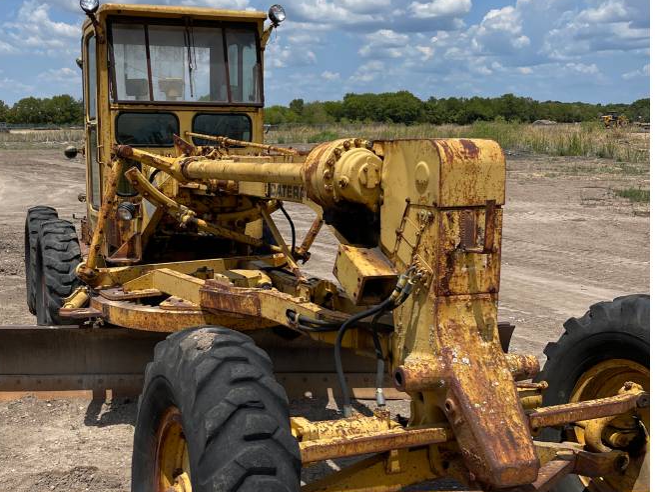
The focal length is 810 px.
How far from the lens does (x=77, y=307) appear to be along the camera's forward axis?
226 inches

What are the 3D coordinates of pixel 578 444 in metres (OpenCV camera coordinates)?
(1.21, 0.96, 4.06)

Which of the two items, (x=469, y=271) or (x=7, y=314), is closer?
(x=469, y=271)

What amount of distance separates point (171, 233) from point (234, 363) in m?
3.72

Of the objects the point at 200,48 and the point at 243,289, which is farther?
the point at 200,48

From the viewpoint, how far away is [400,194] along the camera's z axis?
3362 millimetres

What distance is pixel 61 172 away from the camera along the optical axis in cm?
2832

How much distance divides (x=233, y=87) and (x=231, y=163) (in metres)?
1.79

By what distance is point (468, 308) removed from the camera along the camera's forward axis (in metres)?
3.24

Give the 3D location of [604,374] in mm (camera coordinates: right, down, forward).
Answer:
(1373, 641, 4215)

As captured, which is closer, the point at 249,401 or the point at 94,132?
the point at 249,401

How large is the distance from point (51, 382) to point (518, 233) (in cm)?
1048

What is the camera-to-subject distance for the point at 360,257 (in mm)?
3559

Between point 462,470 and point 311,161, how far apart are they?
157 cm

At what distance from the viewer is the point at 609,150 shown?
30.1 metres

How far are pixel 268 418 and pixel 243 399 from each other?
0.35ft

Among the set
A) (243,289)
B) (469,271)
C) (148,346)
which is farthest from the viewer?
(148,346)

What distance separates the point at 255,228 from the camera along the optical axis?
253 inches

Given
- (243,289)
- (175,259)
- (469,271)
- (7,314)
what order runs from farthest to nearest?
(7,314), (175,259), (243,289), (469,271)

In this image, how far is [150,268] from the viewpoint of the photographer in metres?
5.92

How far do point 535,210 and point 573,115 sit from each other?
45.0m

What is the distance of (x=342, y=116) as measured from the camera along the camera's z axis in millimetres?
57794

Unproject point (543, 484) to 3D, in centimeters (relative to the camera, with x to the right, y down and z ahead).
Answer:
(83, 92, 325)
